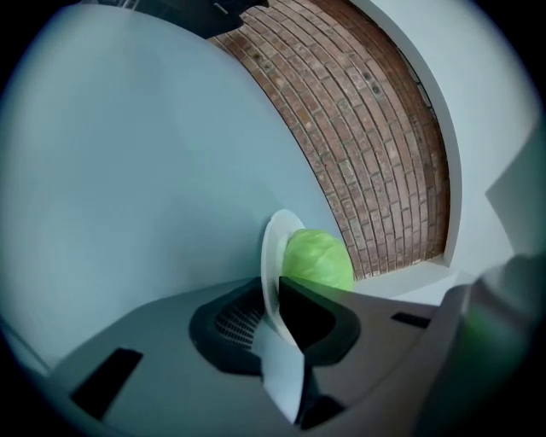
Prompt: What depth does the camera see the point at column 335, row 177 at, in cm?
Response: approx. 55.5 cm

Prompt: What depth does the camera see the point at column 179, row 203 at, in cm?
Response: approx. 7.9 cm

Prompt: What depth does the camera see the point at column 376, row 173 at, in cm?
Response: approx. 47.8 cm

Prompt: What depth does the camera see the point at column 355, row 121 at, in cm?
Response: approx. 41.5 cm

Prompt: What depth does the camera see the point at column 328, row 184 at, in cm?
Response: approx. 58.2 cm

